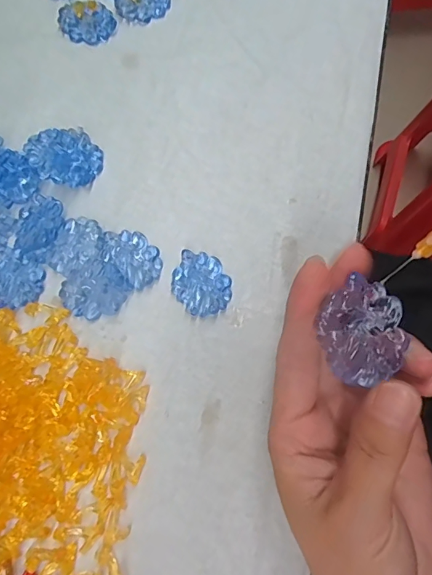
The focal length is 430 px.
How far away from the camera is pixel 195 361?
0.753 ft

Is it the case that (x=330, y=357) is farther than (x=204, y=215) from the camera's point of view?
No

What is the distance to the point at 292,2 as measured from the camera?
28.8 centimetres

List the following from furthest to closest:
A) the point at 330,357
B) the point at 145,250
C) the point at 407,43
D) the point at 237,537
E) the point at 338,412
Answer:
the point at 407,43
the point at 145,250
the point at 237,537
the point at 338,412
the point at 330,357

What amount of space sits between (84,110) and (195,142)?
0.074 m

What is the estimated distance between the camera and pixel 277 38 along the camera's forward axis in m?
0.281

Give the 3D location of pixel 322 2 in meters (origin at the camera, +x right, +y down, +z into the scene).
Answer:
(0.071, -0.189, 0.286)

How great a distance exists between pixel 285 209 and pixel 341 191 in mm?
35

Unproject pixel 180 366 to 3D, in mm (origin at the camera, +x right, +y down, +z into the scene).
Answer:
(-19, 42, 229)

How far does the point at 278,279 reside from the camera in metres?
0.240

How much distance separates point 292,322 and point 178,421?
0.315ft

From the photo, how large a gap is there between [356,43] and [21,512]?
32.8cm

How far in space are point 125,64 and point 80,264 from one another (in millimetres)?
137

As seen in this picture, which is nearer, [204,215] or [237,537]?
[237,537]

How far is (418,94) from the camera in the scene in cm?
126.7

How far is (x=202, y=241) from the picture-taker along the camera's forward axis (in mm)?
247

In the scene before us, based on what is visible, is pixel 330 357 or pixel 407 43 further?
pixel 407 43

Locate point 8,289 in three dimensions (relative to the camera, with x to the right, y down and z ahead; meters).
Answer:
(-0.114, 0.001, 0.236)

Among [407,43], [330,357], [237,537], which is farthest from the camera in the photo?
[407,43]

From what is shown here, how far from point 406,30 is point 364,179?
1193mm

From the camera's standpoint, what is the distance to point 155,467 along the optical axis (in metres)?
0.215

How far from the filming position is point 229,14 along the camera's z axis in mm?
288

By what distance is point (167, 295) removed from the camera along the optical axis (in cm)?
23.8
